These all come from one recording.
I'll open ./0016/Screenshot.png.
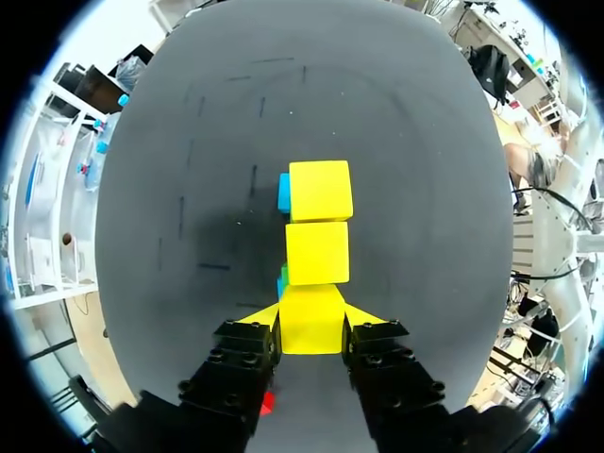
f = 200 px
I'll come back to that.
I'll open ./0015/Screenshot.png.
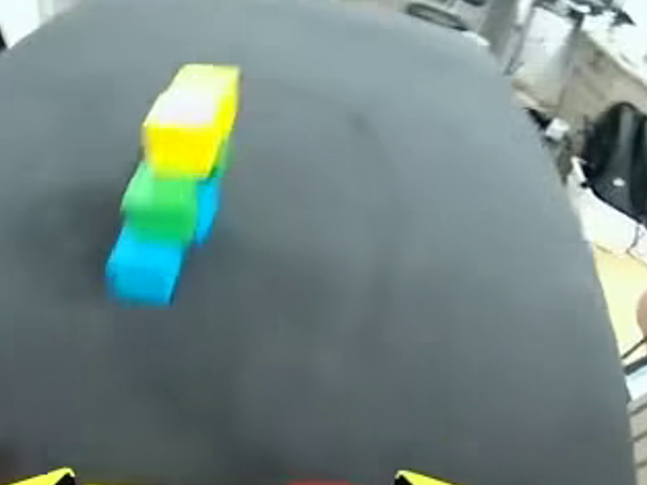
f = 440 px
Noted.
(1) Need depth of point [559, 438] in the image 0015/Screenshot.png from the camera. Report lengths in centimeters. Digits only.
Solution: 21.5
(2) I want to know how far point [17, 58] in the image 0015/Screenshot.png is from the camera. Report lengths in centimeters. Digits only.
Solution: 41.5
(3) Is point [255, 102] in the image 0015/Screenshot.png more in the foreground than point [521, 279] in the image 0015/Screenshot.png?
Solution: no
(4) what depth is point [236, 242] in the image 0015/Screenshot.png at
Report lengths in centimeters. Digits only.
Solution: 25.9
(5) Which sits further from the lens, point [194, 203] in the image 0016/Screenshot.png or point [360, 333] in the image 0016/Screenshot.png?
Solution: point [194, 203] in the image 0016/Screenshot.png
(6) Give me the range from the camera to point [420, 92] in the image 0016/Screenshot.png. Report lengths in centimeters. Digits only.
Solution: 19.5
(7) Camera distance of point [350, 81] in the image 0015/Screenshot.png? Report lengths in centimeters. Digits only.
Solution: 44.6
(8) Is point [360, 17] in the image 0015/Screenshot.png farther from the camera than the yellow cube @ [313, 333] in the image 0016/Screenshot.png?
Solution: yes
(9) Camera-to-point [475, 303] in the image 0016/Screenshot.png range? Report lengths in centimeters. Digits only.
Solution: 18.7
